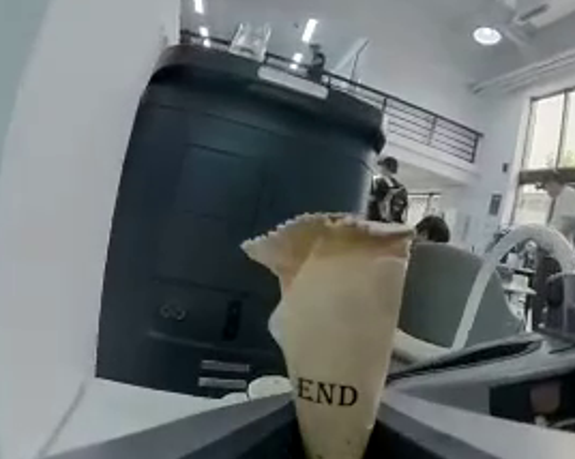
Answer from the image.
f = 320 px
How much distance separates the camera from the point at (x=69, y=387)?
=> That's 33.0 cm.
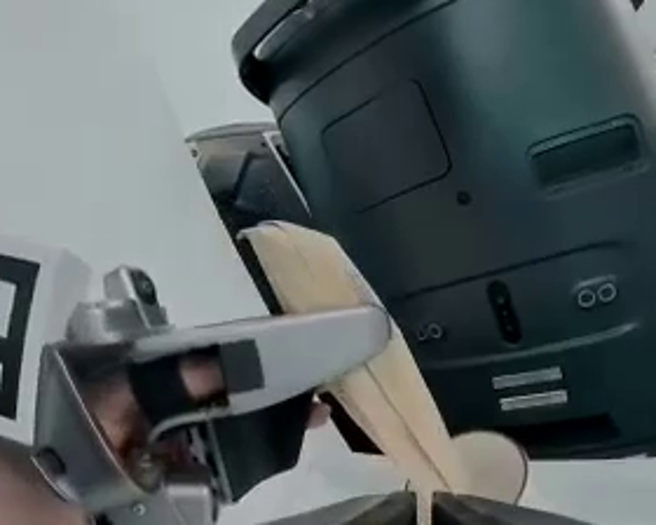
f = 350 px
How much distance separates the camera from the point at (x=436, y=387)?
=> That's 49.8 cm.
